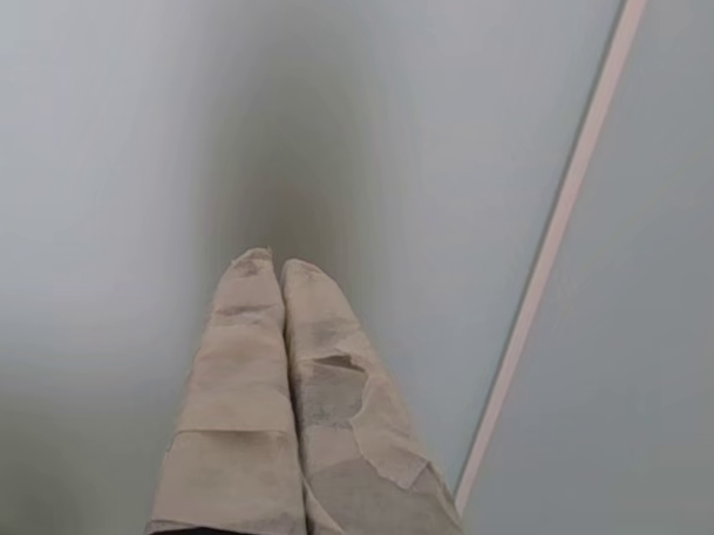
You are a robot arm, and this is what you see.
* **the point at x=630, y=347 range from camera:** 0.618 metres
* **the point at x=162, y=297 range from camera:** 0.545 metres
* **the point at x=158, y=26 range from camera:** 0.438 metres
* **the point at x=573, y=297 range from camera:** 0.584 metres
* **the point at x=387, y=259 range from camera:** 0.547 metres
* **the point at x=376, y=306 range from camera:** 0.570 metres
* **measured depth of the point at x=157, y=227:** 0.512 metres
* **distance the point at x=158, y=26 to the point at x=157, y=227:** 0.137 metres
